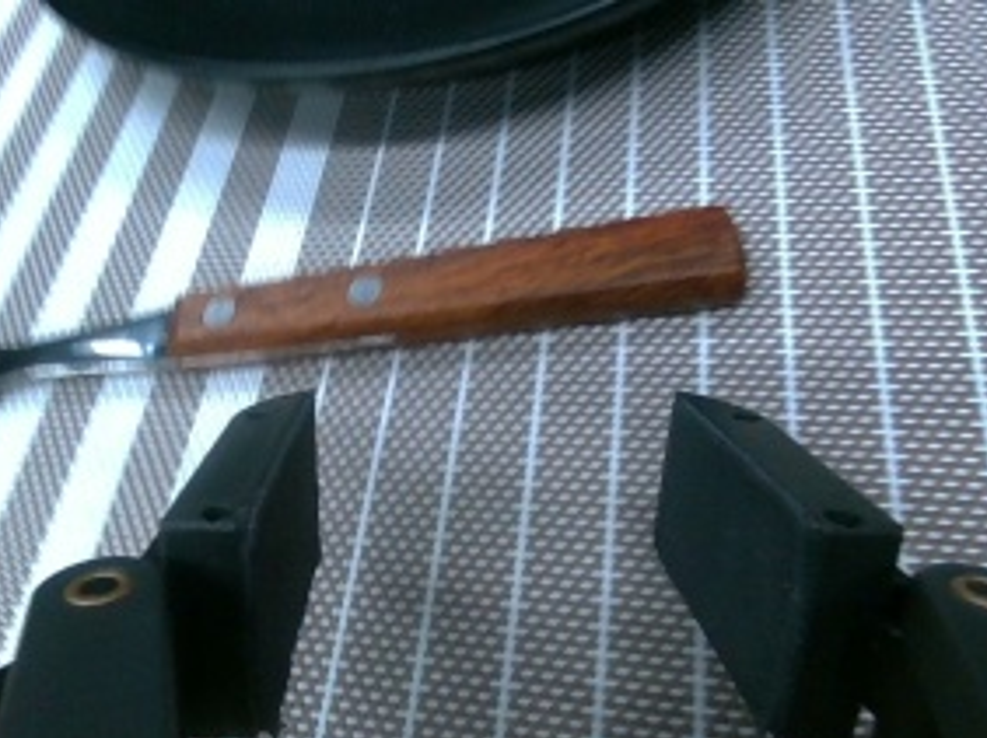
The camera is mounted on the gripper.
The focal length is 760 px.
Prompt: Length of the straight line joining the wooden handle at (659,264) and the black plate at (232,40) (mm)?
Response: Best guess: 108 mm.

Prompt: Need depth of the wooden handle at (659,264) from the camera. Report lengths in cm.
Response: Its depth is about 12.1 cm.

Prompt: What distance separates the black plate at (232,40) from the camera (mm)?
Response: Looks like 166 mm.

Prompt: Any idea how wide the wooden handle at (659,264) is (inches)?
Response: It measures about 0.6 in.

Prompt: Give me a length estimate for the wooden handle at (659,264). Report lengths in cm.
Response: Approximately 9.8 cm.

